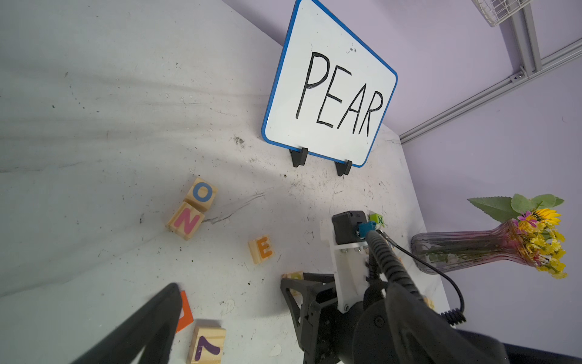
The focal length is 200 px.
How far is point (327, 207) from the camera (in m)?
0.417
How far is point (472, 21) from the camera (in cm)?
51.6
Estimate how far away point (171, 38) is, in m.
0.321
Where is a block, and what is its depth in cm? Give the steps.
Pixel: (207, 345)
Edge pixels: (190, 343), (223, 349)
Apparent size = sqrt((223 - 190)^2 + (349 - 343)^2) = 34 px
Real size ≈ 3.3 cm
Depth = focal length * real size / apparent size = 200 * 3.3 / 34 = 19.4 cm
